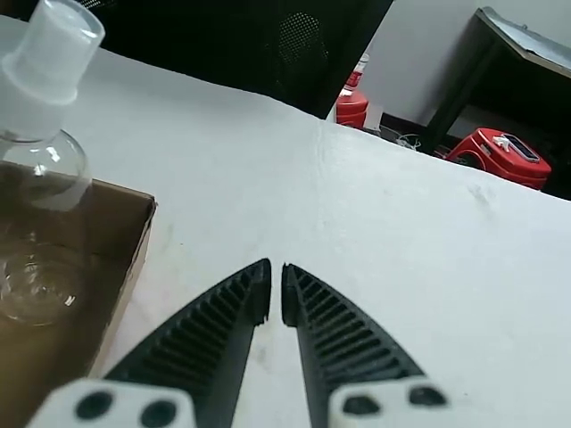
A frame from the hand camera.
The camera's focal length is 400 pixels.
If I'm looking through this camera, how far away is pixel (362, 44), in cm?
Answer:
49.2
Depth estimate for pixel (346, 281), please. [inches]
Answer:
11.3
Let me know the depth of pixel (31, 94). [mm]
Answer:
129
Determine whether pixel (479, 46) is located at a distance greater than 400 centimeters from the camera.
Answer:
no
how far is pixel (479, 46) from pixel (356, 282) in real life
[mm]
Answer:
1967
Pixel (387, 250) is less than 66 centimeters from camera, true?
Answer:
yes
